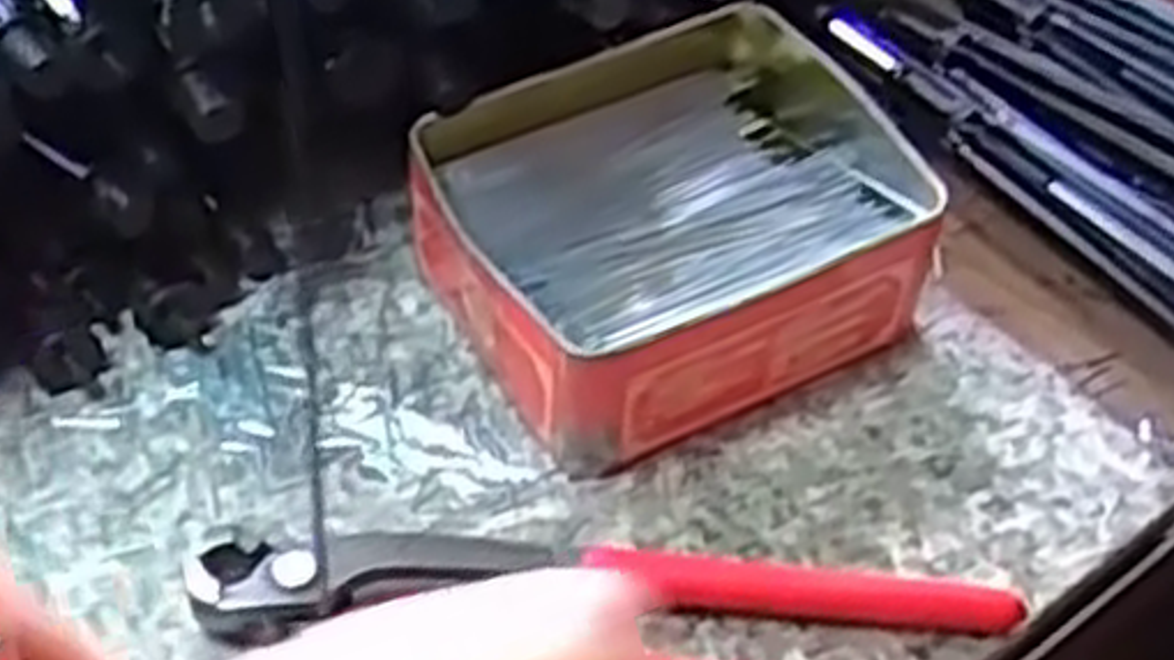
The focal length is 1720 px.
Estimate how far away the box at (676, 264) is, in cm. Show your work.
Edges: (455, 322), (898, 128)
Physical size ≈ 13.1 cm
Size in pixels = √((898 − 455)² + (322 − 128)²) = 484 px
Distance from the camera = focal length × physical size / size in pixels = 1720 × 13.1 / 484 = 46.6 cm
